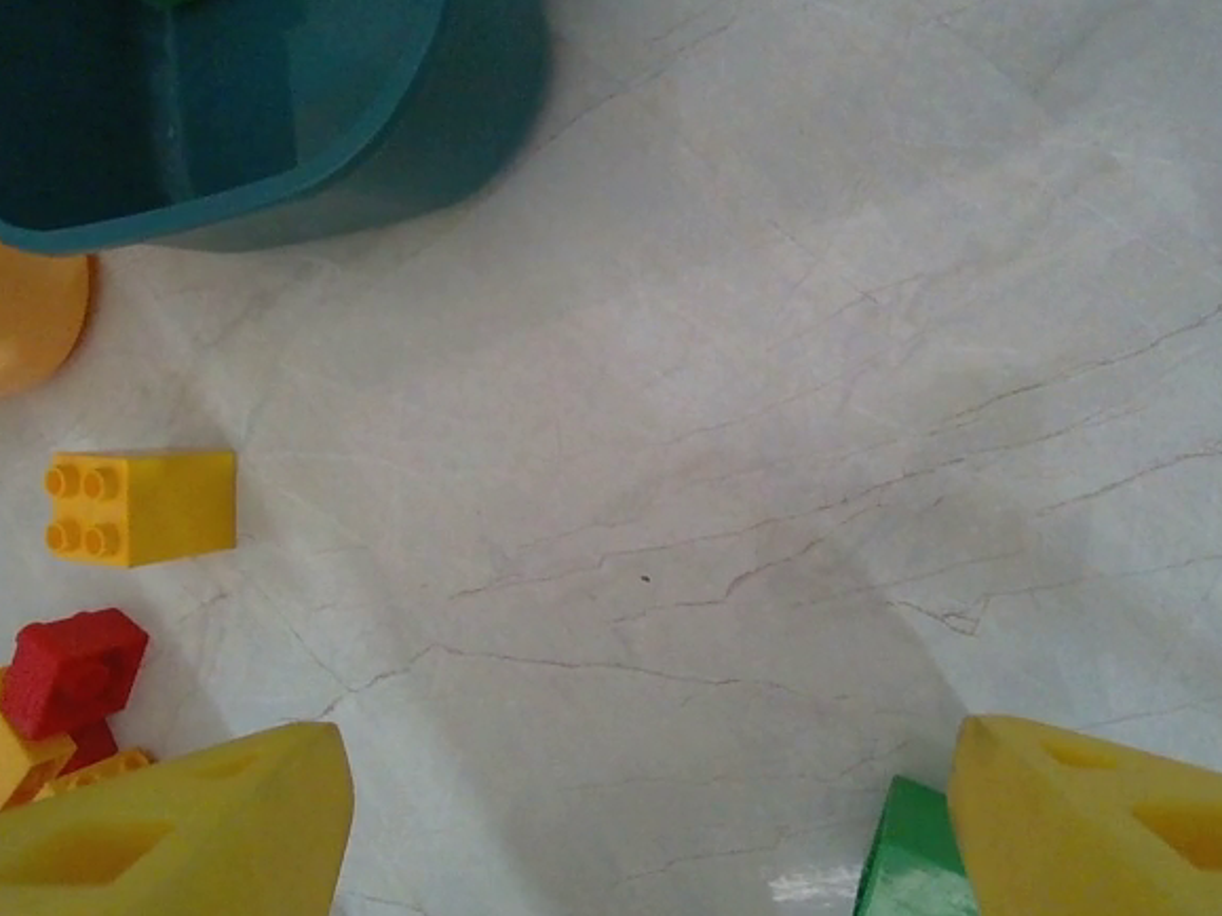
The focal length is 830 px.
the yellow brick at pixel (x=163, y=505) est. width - 3.2 cm
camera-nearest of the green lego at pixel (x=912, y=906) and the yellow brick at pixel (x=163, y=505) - the green lego
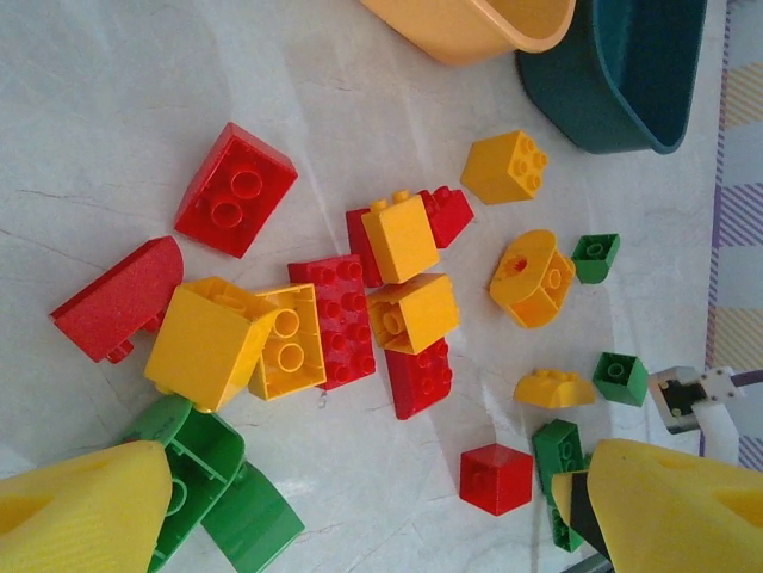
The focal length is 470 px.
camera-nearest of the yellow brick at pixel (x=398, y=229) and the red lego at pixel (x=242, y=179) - the red lego
